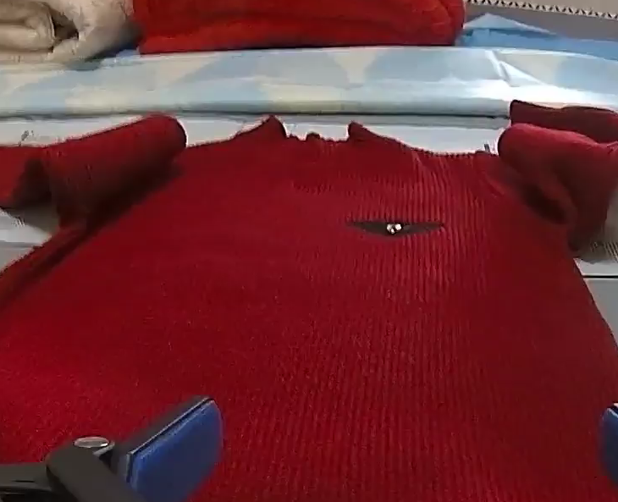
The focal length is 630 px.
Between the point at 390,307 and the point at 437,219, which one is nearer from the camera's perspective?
the point at 390,307

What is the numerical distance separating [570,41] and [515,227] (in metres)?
0.676

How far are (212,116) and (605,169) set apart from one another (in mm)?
505

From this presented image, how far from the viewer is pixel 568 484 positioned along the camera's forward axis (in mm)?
295

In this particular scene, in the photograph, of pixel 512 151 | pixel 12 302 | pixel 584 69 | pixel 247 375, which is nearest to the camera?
pixel 247 375

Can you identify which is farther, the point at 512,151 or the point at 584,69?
the point at 584,69

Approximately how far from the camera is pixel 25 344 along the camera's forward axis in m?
0.428

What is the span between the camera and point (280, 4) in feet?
3.344

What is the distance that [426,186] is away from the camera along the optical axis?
1.878 feet

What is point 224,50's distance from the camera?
3.513ft

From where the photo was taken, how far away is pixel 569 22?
3.580 ft

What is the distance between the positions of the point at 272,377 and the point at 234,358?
0.031 m

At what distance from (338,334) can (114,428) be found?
15.7 cm

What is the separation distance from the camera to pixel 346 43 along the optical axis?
1033mm

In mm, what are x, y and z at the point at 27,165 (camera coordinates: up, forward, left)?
(82, 572, 277)

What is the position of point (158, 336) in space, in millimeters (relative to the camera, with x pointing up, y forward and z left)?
(-58, 429, 105)

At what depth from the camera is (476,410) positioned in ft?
1.140

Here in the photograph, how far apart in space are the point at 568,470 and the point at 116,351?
297 millimetres

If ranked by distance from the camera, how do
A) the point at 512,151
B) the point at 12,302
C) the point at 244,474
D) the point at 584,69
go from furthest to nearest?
the point at 584,69 → the point at 512,151 → the point at 12,302 → the point at 244,474

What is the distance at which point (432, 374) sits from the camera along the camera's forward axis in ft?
1.232

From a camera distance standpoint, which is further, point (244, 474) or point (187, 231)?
point (187, 231)

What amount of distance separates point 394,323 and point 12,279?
0.311 meters

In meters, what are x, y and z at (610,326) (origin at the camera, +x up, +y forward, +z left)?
(-0.053, 0.406, -0.210)
